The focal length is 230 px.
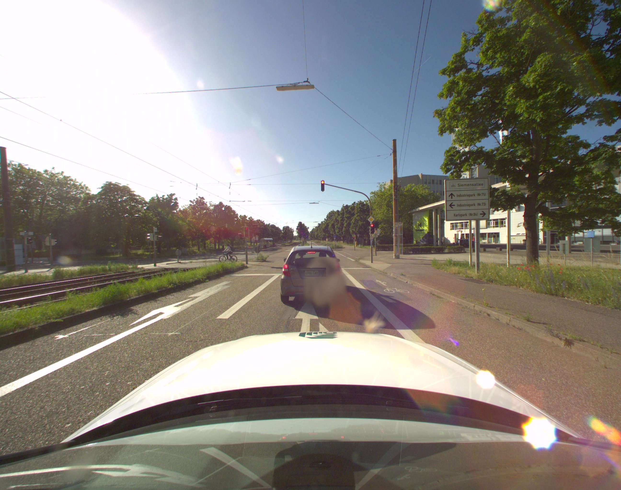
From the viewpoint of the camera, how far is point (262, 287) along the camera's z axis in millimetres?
8367

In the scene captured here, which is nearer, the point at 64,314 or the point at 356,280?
the point at 64,314

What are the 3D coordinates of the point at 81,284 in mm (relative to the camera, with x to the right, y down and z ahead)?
(-10374, 1782, 10338)

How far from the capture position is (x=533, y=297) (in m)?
6.01

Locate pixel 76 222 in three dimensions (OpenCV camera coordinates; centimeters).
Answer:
(-3684, -316, 3593)

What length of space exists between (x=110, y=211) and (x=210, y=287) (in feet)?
151

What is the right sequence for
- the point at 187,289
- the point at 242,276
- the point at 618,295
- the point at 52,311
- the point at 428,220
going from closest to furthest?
the point at 52,311 < the point at 618,295 < the point at 187,289 < the point at 242,276 < the point at 428,220

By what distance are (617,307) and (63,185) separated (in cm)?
6761

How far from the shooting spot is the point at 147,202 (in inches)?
1652

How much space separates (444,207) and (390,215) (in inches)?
1802

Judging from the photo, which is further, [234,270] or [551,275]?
[234,270]

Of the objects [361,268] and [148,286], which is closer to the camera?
[148,286]

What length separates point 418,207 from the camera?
50869 mm

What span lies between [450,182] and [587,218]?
5.70 m

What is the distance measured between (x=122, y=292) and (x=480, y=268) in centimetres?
1771

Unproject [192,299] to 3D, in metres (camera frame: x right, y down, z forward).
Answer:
(-3.47, 1.57, 6.61)

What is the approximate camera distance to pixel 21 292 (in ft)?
30.1

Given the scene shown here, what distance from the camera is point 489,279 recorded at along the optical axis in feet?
28.5

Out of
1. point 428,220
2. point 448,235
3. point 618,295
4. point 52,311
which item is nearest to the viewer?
point 52,311

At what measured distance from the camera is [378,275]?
1171 cm

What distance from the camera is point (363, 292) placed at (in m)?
7.42

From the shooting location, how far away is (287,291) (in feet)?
18.8

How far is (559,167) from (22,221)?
6265cm
